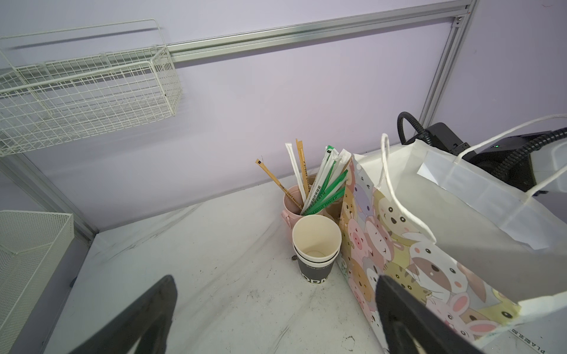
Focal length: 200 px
Query: Find the depth of the spot at pixel (138, 21).
Result: 15.2 inches
Query: If you stretched a string from the spot at pixel (86, 107) straight to the spot at pixel (138, 21), how long would it be?
Result: 7.9 inches
Query: How much is the distance from the spot at pixel (215, 192) to the spot at pixel (343, 15)?
Result: 23.4 inches
Query: At what distance from the camera does the spot at pixel (286, 219) appear?
Result: 17.4 inches
Query: farther from camera: the spot at pixel (215, 192) than the spot at pixel (283, 293)? Yes or no?
Result: yes
Query: Which one is more distant from the lens: the spot at pixel (343, 15) or the spot at pixel (167, 40)?
Result: the spot at pixel (343, 15)
